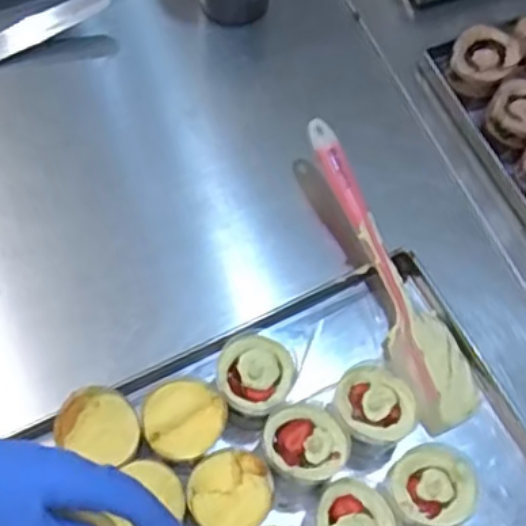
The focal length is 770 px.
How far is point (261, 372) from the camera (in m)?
0.555
